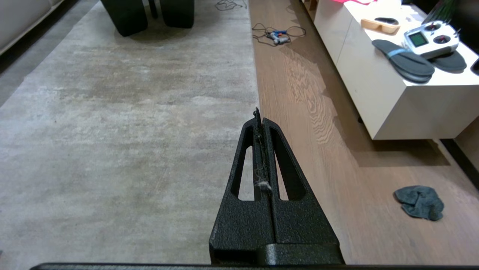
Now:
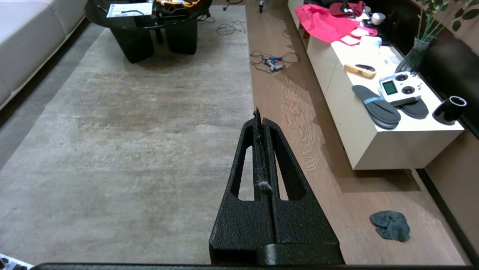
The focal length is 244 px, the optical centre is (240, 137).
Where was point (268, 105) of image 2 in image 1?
[272, 77]
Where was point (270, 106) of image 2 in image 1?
[274, 78]
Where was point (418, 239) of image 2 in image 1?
[452, 218]
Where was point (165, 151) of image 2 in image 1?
[156, 123]
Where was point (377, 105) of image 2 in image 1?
[405, 57]
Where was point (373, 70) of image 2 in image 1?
[396, 24]
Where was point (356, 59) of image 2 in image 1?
[374, 15]
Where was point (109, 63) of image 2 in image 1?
[98, 37]
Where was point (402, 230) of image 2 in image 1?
[434, 207]
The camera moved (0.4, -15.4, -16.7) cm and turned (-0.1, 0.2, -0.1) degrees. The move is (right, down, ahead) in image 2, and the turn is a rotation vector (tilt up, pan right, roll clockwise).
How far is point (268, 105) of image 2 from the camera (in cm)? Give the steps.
In image 1: (272, 77)
Lens distortion: small
With the camera's turn undone = (272, 77) rotated by (0.1, -0.2, 0.1) degrees = (271, 77)
Disparity in y = 77 - 105 = -28 px
Pixels from centre = 77 - 137 = -60 px
Depth = (focal length * move down - pixels from centre * move ahead) / disparity = (244 * (-15.4) - (-60) * (-16.7)) / (-28) = (-3757.6 - 1002) / (-28) = -4759.6 / (-28) = 170.0 cm
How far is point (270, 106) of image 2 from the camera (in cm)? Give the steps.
In image 1: (274, 78)
Lens distortion: small
With the camera's turn undone = (274, 78) rotated by (0.1, -0.2, 0.1) degrees = (273, 78)
Disparity in y = 78 - 106 = -28 px
Pixels from centre = 78 - 137 = -59 px
Depth = (focal length * move down - pixels from centre * move ahead) / disparity = (244 * (-15.4) - (-59) * (-16.7)) / (-28) = (-3757.6 - 985.3) / (-28) = -4742.9 / (-28) = 169.4 cm
